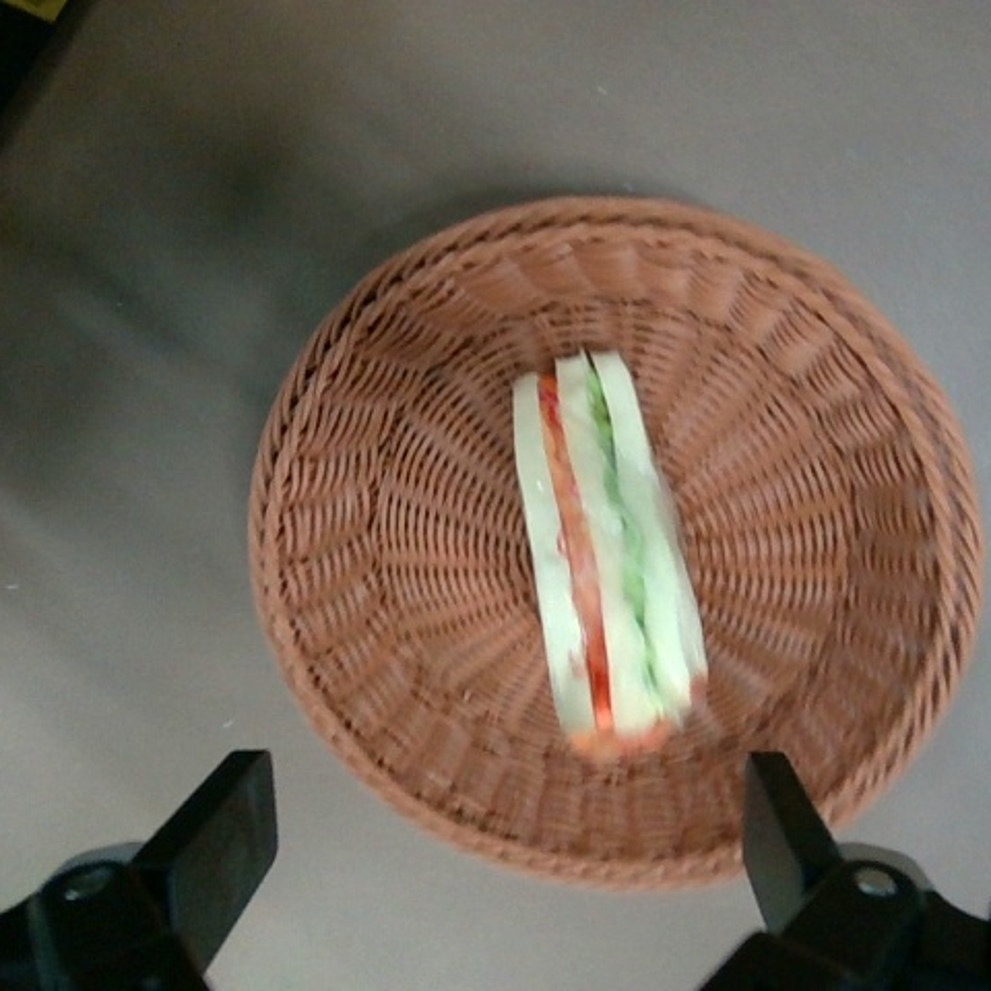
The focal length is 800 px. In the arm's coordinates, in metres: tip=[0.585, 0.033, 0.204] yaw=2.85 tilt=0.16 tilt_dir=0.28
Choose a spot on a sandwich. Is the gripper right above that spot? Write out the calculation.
Sandwich: pixel (605, 556)
Where the gripper would land: (583, 574)
Error right in the picture ≈ 0.007 m
Error up in the picture ≈ 0.004 m
Picture right, in the arm's axes = (cos(yaw), sin(yaw)) = (cos(2.85), sin(2.85)) = (-0.958, 0.287)
Picture up, in the arm's axes = (-sin(yaw), cos(yaw)) = (-0.287, -0.958)
Move = error right × picture right + error up × picture up = 0.007 × (-0.958, 0.287) + 0.004 × (-0.287, -0.958) = (-0.008, -0.002) m
New position = tip + move = (0.585, 0.033) + (-0.008, -0.002) = (0.577, 0.031) m
Distance to move = √((-0.008)² + (-0.002)²) = 0.008 m
Lined up (within 0.02 m)? 0.008 < 0.02, so yes
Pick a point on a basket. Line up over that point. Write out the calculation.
Basket: pixel (366, 620)
Where the gripper would land: (583, 574)
Error right in the picture ≈ -0.114 m
Error up in the picture ≈ -0.055 m
Picture right, in the arm's axes = (cos(yaw), sin(yaw)) = (cos(2.85), sin(2.85)) = (-0.958, 0.287)
Picture up, in the arm's axes = (-sin(yaw), cos(yaw)) = (-0.287, -0.958)
Move = error right × picture right + error up × picture up = -0.114 × (-0.958, 0.287) + (-0.055) × (-0.287, -0.958) = (0.125, 0.020) m
New position = tip + move = (0.585, 0.033) + (0.125, 0.020) = (0.710, 0.053) m
Distance to move = √(0.125² + 0.020²) = 0.127 m
Lined up before moving (within 0.02 m)? 0.127 ≥ 0.02, so no
